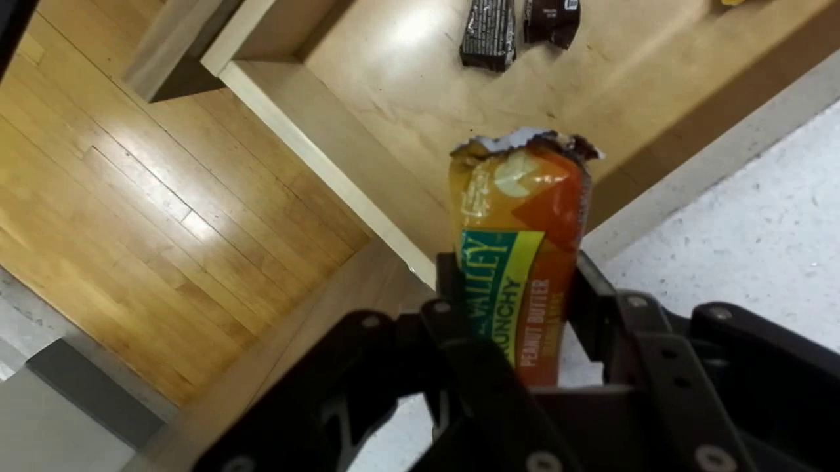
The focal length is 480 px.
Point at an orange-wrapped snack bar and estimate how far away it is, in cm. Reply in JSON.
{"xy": [518, 263], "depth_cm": 14.2}
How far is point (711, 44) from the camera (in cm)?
30.3
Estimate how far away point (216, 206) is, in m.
1.206
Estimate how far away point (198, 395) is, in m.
1.447
